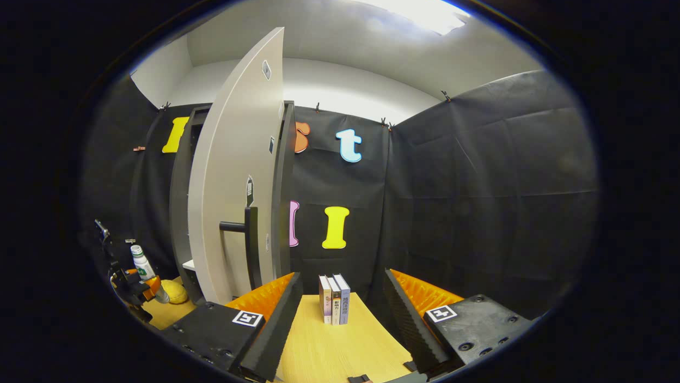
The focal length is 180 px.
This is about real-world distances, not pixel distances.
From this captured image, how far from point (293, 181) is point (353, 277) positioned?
0.770 m

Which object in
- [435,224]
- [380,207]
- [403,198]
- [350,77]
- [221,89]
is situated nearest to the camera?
[221,89]

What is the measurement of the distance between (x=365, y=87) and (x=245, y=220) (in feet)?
5.452

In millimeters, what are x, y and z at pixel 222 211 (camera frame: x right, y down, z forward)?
(-108, 21, 134)

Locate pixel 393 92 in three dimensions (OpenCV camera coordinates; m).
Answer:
(0.534, -1.112, 1.418)

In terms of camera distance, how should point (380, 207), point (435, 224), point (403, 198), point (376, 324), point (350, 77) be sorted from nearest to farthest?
point (376, 324) → point (435, 224) → point (403, 198) → point (380, 207) → point (350, 77)

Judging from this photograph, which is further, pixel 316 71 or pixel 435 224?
pixel 316 71

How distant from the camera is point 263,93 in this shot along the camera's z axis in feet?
0.672

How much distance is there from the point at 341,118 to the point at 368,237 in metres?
0.922

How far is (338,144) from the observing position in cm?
107.3

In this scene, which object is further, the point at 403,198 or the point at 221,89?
the point at 403,198

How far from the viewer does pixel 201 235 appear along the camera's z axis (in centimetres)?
9.4

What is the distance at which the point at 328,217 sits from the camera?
100.3 centimetres

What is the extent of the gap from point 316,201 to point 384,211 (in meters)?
0.444

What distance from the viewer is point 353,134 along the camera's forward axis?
1117 mm

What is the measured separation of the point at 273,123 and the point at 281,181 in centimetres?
16.9

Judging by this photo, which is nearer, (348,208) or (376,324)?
(376,324)

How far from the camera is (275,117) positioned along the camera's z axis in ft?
1.109

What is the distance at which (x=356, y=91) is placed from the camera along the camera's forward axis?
127.8 cm

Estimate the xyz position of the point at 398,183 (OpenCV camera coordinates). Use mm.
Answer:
(354, -53, 1009)

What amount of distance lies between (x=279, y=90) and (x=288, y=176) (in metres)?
0.312

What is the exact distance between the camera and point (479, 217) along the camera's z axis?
0.488 m

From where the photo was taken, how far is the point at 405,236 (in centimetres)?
86.6
